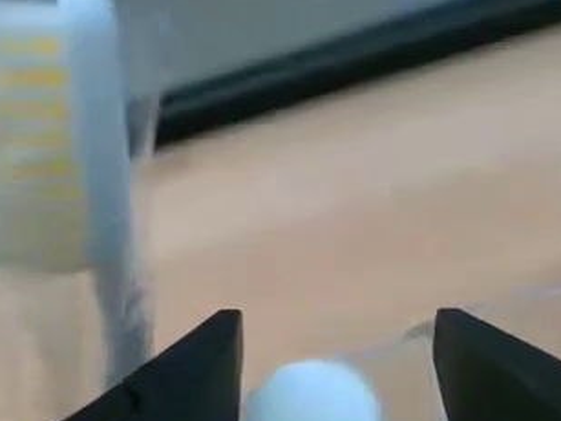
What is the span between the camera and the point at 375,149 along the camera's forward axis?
23.9 centimetres

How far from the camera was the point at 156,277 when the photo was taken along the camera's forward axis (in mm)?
238

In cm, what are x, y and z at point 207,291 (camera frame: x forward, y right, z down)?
(22.6, -2.8, 3.1)

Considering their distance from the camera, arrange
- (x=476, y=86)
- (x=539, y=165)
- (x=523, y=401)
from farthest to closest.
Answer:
(x=476, y=86) → (x=539, y=165) → (x=523, y=401)

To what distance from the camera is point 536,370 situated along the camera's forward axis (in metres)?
0.08

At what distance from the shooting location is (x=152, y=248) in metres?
0.25

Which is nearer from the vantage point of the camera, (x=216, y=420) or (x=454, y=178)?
(x=216, y=420)

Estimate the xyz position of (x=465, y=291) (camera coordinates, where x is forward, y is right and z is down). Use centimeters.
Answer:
(19.4, 6.0, 2.7)

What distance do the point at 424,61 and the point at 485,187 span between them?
0.238ft

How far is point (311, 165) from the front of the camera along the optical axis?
245 millimetres

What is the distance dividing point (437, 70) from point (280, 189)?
3.31 inches

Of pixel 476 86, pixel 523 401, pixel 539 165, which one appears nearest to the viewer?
pixel 523 401

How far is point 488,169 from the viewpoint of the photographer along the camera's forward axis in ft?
0.71

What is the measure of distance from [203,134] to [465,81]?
117mm

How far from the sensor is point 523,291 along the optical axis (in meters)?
0.19

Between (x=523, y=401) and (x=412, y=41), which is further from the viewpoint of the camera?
(x=412, y=41)

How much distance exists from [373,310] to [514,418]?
0.12m

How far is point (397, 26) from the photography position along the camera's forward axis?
0.862ft

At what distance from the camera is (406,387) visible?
0.18m

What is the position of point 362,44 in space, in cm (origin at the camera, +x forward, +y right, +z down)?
(26.3, 3.6, -7.3)

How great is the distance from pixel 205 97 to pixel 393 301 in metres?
0.13

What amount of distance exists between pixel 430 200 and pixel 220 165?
0.309 feet

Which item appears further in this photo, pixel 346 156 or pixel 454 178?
pixel 346 156
